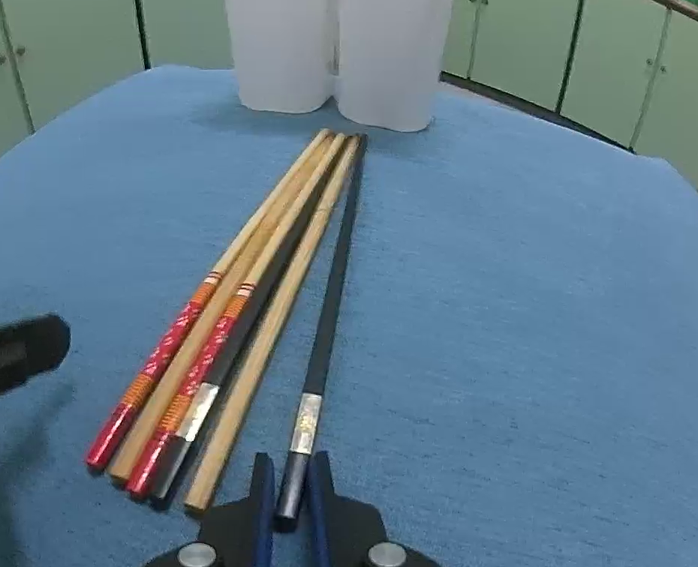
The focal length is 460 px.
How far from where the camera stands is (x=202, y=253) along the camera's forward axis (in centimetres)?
19.1

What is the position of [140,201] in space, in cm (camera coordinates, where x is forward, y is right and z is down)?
(22.2, -10.7, -4.6)

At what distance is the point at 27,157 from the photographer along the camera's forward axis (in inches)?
10.88

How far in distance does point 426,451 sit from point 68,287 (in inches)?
6.20

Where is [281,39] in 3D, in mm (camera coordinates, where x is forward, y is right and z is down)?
(273, -39, -164)

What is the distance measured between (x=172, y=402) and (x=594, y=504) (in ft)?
0.453

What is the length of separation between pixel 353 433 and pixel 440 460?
28 mm

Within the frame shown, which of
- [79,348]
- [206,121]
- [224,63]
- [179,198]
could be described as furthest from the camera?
[224,63]

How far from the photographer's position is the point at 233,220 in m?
0.211

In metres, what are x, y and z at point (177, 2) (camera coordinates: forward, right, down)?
(1.256, -0.522, -0.969)

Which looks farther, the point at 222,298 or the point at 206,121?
the point at 206,121

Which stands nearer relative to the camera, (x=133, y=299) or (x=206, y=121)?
(x=133, y=299)

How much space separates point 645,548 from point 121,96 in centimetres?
47.4

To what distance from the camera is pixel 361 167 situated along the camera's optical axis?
0.250 m

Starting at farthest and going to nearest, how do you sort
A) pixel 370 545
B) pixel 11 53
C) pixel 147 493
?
1. pixel 11 53
2. pixel 147 493
3. pixel 370 545

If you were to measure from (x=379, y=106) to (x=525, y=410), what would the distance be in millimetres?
222

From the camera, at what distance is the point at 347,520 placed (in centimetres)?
8.7

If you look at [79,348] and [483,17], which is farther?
[483,17]

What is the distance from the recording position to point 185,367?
0.141 m

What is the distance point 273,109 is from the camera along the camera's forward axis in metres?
0.315

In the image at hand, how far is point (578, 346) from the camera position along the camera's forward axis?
16.8cm

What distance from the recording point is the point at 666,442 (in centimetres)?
13.6

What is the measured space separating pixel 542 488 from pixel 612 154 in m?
0.329
